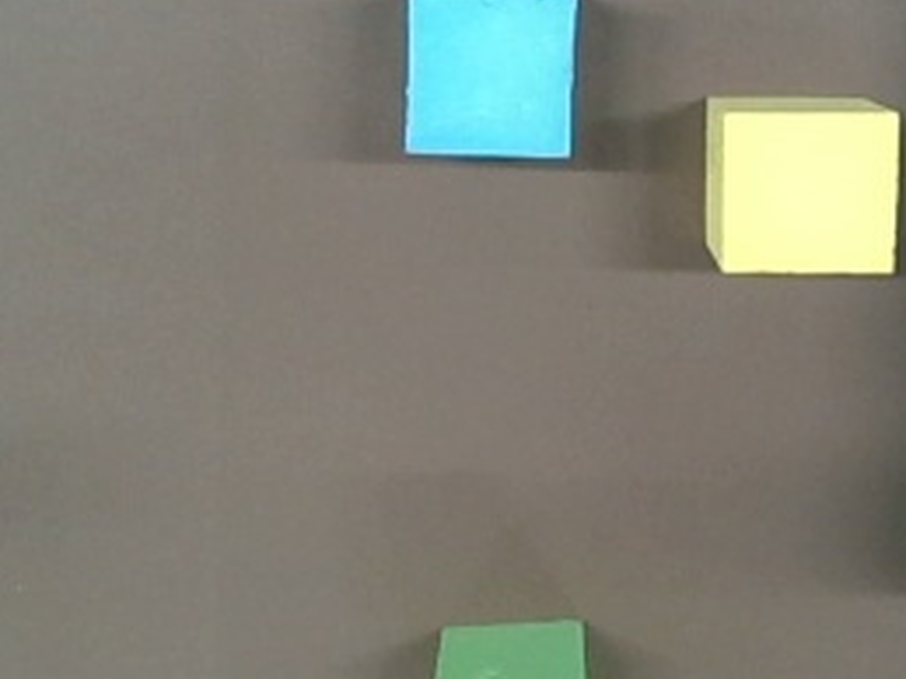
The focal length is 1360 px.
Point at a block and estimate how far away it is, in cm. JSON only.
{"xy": [806, 173], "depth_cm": 49.2}
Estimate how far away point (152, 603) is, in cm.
57.9
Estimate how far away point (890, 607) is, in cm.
59.1
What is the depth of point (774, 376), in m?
0.569
